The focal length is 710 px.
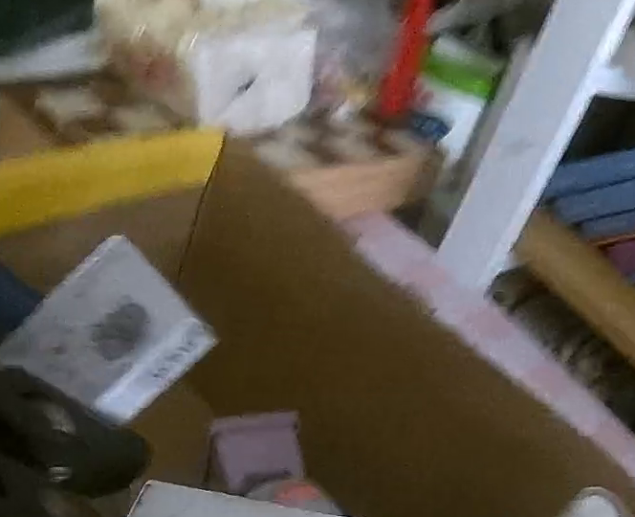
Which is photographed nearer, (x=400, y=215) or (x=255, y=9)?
(x=255, y=9)

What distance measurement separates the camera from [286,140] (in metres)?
0.45

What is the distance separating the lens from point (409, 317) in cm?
22.2

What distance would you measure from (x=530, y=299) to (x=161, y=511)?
0.43 m

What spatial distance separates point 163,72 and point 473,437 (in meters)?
0.28

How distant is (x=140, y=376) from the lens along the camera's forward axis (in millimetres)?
148

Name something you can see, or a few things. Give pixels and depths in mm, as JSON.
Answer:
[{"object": "staple box", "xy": [106, 326], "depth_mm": 151}]

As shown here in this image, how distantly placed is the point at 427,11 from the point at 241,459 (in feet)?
1.22

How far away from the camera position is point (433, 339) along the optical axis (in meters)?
0.22

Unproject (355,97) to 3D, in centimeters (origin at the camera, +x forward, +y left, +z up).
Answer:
(51.3, -2.8, 11.8)

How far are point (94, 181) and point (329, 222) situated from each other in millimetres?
79

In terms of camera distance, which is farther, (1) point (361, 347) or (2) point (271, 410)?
(2) point (271, 410)

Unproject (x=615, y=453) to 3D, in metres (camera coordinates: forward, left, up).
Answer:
(0.385, -0.178, -0.106)

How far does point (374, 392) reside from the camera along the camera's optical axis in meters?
0.24

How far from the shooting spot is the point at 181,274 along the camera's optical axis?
295 mm

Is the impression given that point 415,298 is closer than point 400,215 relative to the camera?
Yes

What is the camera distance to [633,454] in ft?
1.28

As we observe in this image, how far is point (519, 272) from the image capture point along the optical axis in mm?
516
